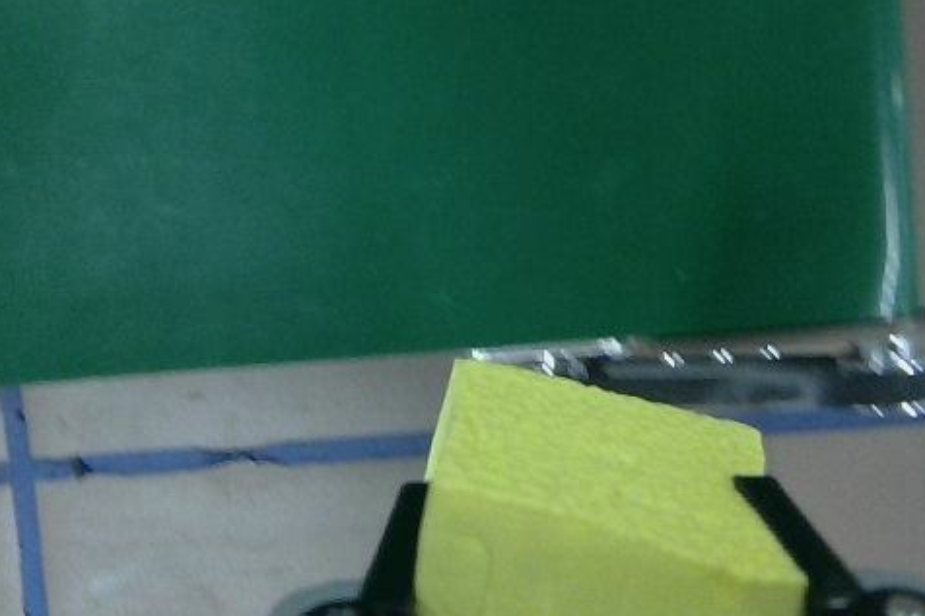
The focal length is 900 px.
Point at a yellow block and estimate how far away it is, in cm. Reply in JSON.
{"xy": [591, 535], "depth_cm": 13.2}
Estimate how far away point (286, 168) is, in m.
0.276
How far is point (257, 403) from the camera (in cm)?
36.2
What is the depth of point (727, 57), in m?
0.271
